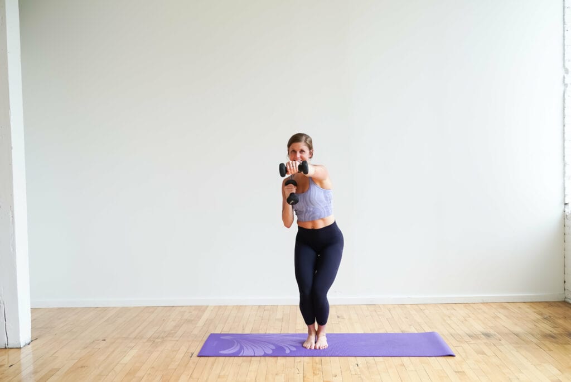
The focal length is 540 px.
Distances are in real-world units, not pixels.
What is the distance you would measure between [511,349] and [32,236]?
4055 mm

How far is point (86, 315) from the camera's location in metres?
4.58

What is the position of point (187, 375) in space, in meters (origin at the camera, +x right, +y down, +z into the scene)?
(-0.57, 1.07, 3.14)

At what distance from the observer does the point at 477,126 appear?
188 inches

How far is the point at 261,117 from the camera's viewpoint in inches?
189

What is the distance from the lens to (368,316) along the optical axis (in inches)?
172

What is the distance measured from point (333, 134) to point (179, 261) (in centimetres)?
179

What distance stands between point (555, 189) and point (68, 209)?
4.36 metres

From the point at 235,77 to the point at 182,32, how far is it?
0.61 m

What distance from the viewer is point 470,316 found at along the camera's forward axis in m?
4.34

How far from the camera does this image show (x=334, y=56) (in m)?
4.78

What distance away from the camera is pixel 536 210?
4.81 m

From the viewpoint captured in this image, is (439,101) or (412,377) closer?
(412,377)

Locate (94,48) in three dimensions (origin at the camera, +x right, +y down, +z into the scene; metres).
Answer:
(-1.70, -1.27, 4.82)

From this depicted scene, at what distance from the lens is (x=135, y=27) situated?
15.8 feet

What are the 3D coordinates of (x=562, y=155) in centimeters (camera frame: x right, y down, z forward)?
(245, -31, 478)

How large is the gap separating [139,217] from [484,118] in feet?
10.5

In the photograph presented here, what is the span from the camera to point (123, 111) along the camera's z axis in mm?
4844

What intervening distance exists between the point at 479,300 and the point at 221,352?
2.48 meters

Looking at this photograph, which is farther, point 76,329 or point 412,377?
point 76,329

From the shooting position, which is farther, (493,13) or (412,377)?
(493,13)
